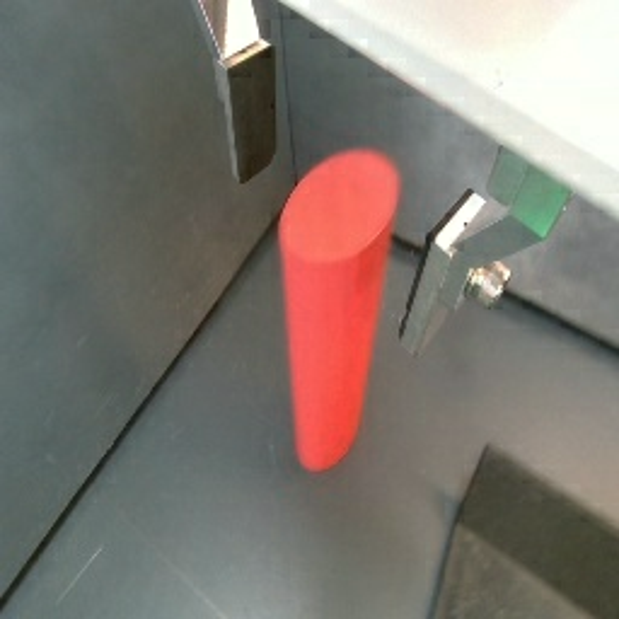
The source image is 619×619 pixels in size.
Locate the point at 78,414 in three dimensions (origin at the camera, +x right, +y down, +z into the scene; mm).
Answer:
(-142, 49, 239)

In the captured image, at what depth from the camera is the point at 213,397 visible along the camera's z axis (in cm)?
27.4

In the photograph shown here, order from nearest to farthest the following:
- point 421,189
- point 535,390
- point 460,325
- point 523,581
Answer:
point 523,581
point 535,390
point 460,325
point 421,189

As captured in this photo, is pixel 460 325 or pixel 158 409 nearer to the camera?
pixel 158 409

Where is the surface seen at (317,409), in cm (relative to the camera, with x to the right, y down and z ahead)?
(0.8, 3.8, 19.6)

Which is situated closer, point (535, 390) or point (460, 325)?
point (535, 390)

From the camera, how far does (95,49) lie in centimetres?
25.7

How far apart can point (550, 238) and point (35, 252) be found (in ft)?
1.178

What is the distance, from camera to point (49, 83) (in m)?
0.239

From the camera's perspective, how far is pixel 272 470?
0.817 ft

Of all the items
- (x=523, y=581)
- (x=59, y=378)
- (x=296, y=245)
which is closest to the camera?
(x=296, y=245)

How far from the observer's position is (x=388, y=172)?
14.7cm

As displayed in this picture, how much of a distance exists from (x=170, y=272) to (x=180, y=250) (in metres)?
0.015

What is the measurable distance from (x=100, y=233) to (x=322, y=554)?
0.212 meters

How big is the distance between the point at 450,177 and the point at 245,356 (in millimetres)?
202

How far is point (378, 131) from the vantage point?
335 mm

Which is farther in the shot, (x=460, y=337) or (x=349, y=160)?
(x=460, y=337)

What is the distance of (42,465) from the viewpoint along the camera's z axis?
0.740ft

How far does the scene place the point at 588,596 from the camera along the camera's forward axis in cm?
20.0

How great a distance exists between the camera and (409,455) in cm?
25.1

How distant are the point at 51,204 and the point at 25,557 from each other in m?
0.159

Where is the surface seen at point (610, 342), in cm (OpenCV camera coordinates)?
(22.7, 1.7, 27.6)

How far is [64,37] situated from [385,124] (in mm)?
246
